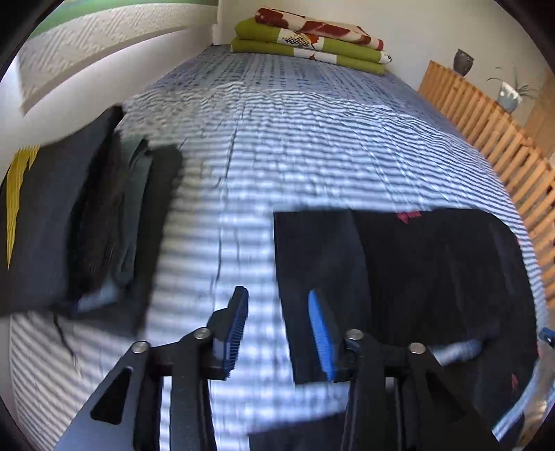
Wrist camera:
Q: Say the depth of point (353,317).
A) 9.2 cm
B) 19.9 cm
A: B)
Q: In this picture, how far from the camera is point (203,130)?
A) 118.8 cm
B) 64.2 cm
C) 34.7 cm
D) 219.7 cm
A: C)
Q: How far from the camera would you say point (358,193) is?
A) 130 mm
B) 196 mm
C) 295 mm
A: C)
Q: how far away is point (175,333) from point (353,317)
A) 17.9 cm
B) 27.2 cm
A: A)
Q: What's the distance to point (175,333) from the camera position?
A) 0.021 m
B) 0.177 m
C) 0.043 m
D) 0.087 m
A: B)
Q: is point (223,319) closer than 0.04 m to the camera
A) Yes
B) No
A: B)
